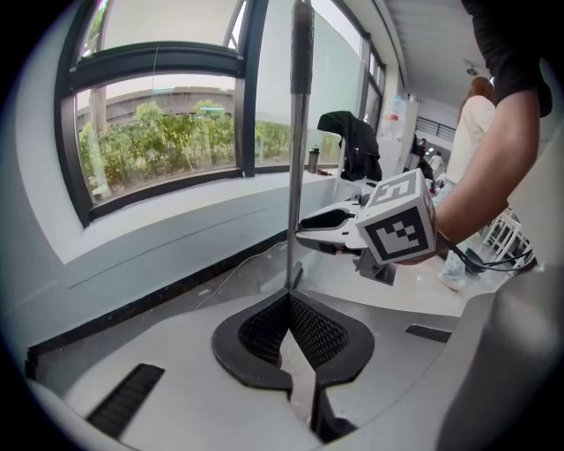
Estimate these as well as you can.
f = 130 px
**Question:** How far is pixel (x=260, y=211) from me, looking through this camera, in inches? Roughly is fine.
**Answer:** 25 inches

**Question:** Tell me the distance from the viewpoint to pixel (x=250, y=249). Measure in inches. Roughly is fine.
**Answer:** 27 inches

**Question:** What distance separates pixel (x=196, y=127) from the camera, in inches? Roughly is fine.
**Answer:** 21 inches

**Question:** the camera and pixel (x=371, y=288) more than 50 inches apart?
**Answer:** no

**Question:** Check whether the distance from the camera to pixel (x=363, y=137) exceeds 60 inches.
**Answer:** no

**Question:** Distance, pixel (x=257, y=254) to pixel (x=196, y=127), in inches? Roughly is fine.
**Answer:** 31 inches

